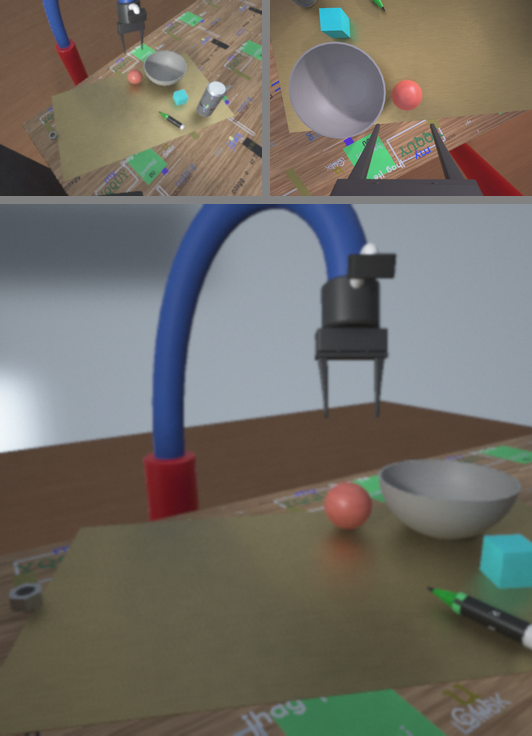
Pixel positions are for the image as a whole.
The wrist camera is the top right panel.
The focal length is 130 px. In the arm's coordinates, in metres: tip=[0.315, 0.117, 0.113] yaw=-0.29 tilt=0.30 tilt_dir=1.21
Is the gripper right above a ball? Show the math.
Ball: pixel (406, 95)
Going straight down, the gripper lands at: (403, 109)
Gap right in the image ~ 0.006 m
Gap up in the image ~ 0.028 m
Image right, in the arm's axes = (cos(yaw), sin(yaw)) = (cos(-0.29), sin(-0.29)) = (0.958, -0.286)
Image up, in the arm's axes = (-sin(yaw), cos(yaw)) = (0.286, 0.958)
Move = gap right * image right + gap up * image up = 0.006 * (0.958, -0.286) + 0.028 * (0.286, 0.958) = (0.014, 0.025) m
Target = tip + move = (0.315, 0.117) + (0.014, 0.025) = (0.329, 0.142) m
Distance to move = sqrt(0.014**2 + 0.025**2) = 0.029 m
Lined up (within 0.02 m)? 0.029 >= 0.02, so no
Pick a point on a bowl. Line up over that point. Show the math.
Bowl: pixel (337, 90)
Going straight down, the gripper lands at: (403, 109)
Gap right in the image ~ -0.134 m
Gap up in the image ~ 0.035 m
Image right, in the arm's axes = (cos(yaw), sin(yaw)) = (cos(-0.29), sin(-0.29)) = (0.958, -0.286)
Image up, in the arm's axes = (-sin(yaw), cos(yaw)) = (0.286, 0.958)
Move = gap right * image right + gap up * image up = -0.134 * (0.958, -0.286) + 0.035 * (0.286, 0.958) = (-0.118, 0.072) m
Target = tip + move = (0.315, 0.117) + (-0.118, 0.072) = (0.197, 0.189) m
Distance to move = sqrt((-0.118)**2 + 0.072**2) = 0.138 m
Lined up before the move (within 0.02 m)? 0.138 >= 0.02, so no
